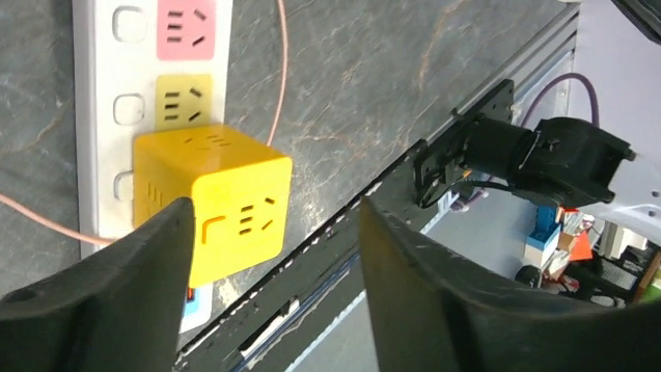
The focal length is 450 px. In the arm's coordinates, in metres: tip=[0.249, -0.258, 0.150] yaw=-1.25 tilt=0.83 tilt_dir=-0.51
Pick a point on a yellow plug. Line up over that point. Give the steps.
Yellow plug: at (207, 164)
Going straight down, the gripper lands at: (137, 124)
Error right in the image ≈ 0.011 m
Error up in the image ≈ -0.009 m
Image right, in the arm's axes = (cos(yaw), sin(yaw)) = (cos(-1.25), sin(-1.25)) = (0.315, -0.949)
Image up, in the arm's axes = (-sin(yaw), cos(yaw)) = (0.949, 0.315)
Move = error right × image right + error up × image up = 0.011 × (0.315, -0.949) + (-0.009) × (0.949, 0.315) = (-0.005, -0.013) m
Target = tip + move = (0.249, -0.258) + (-0.005, -0.013) = (0.244, -0.271) m
Distance to move = √((-0.005)² + (-0.013)²) = 0.014 m
Lined up before moving (within 0.02 m)? 0.014 < 0.02, so yes
